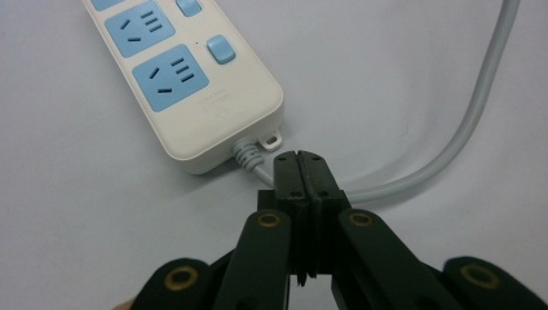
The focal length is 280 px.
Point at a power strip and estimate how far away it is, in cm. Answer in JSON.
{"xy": [206, 88], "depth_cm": 15.4}
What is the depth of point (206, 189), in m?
0.166
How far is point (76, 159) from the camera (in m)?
0.172
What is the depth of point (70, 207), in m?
0.163
